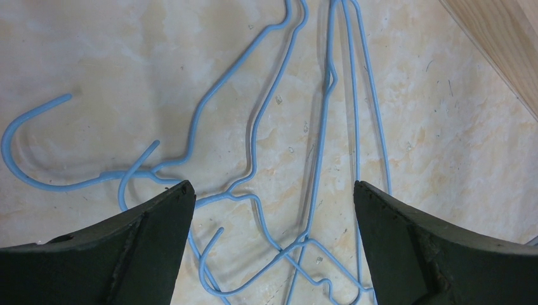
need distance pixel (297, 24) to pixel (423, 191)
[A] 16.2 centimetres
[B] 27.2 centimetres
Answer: [B]
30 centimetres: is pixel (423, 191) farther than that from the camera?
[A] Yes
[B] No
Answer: [A]
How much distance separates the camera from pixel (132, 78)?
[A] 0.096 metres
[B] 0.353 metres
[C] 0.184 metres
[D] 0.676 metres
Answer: [C]
